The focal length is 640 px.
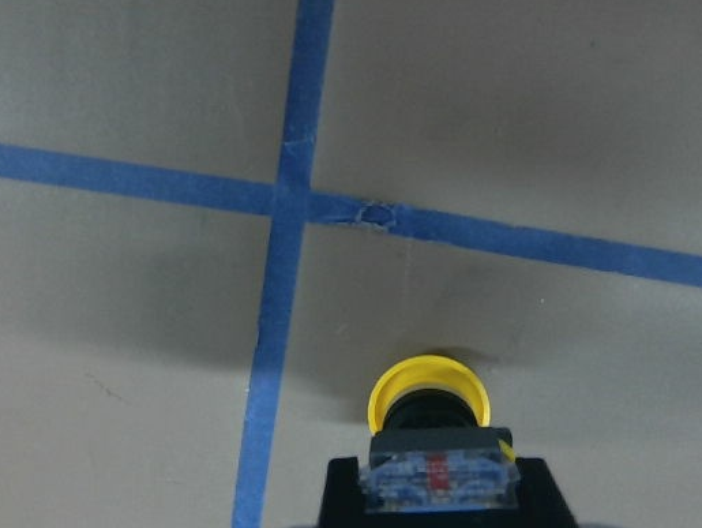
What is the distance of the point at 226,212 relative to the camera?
19.8 centimetres

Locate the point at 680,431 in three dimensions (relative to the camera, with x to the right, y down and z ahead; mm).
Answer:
(113, 57, 210)

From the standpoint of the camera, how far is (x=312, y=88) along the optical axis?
189mm

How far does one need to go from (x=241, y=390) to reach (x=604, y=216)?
129 millimetres

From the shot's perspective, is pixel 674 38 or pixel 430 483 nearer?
pixel 430 483

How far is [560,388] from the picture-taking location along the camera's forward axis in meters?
0.208

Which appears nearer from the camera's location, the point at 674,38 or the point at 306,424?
the point at 674,38

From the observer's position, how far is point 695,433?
0.210 m

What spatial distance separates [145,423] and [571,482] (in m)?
0.148

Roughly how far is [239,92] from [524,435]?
0.473 feet

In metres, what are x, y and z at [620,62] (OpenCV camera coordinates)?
(0.079, -0.059, 0.181)

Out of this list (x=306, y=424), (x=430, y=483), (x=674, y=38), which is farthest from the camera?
(x=306, y=424)

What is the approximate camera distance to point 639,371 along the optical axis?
0.205 meters

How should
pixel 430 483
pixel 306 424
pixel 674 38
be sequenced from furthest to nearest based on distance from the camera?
pixel 306 424, pixel 674 38, pixel 430 483

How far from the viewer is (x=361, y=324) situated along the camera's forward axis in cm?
20.5

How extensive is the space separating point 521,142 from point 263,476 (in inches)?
5.57

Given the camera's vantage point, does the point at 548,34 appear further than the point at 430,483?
Yes

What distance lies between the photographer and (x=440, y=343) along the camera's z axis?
20.5cm

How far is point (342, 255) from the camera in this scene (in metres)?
0.199

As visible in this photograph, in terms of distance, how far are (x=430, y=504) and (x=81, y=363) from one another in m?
0.131

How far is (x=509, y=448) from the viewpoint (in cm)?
15.4

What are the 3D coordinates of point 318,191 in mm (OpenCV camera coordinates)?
(-10, -22, 196)

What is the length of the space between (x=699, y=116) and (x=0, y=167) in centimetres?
21.0
